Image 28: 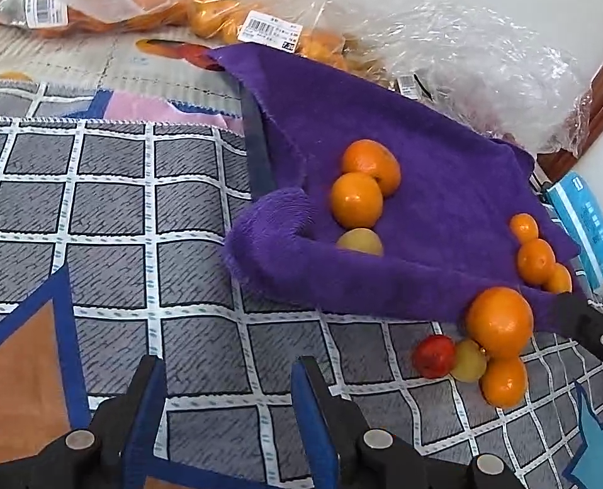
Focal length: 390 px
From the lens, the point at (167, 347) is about 14 centimeters away.
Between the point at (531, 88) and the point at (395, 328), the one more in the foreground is the point at (395, 328).
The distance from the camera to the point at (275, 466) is 13 centimeters.
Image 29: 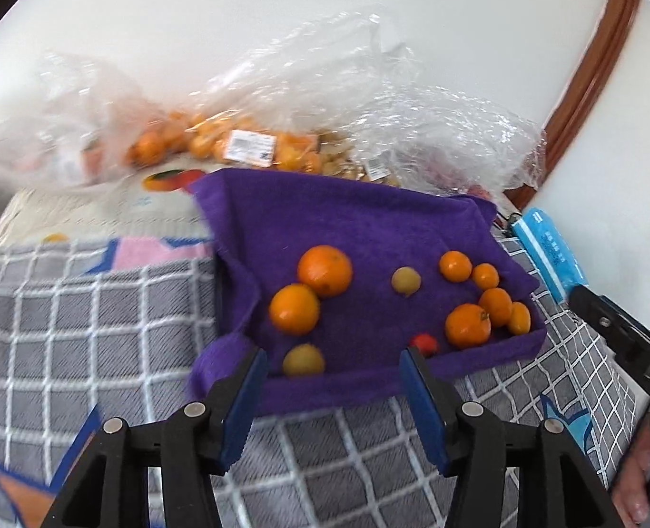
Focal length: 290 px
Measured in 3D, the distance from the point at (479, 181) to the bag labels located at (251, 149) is 39 centimeters.
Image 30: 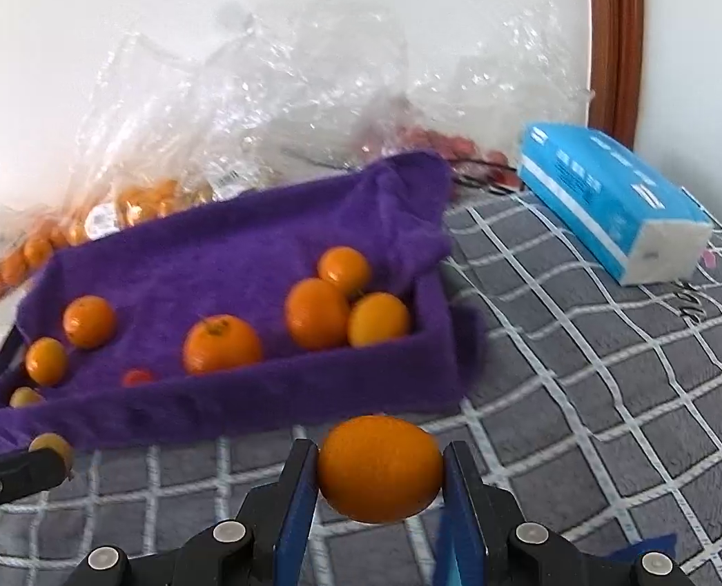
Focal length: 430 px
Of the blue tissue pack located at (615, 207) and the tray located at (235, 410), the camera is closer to the tray.
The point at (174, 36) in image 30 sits 40 centimeters from the camera.
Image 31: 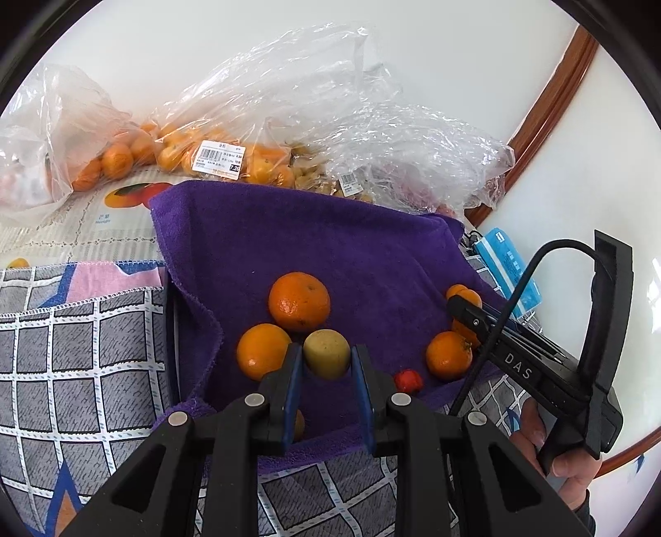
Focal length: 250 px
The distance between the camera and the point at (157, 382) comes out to 12 centimeters.
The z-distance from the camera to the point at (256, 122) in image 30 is 36 centimeters.
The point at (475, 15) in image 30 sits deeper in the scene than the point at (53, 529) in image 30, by 27 centimeters.
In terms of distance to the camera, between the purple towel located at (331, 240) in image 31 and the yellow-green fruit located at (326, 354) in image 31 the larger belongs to the purple towel.
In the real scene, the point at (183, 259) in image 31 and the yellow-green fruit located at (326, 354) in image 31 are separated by 10 centimeters, point to point.
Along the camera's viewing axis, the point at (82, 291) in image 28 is 14 centimeters out.
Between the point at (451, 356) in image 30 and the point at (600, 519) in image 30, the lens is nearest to the point at (600, 519) in image 30.
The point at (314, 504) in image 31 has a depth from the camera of 11 centimeters.
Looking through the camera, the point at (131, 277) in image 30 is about 34 centimeters away.
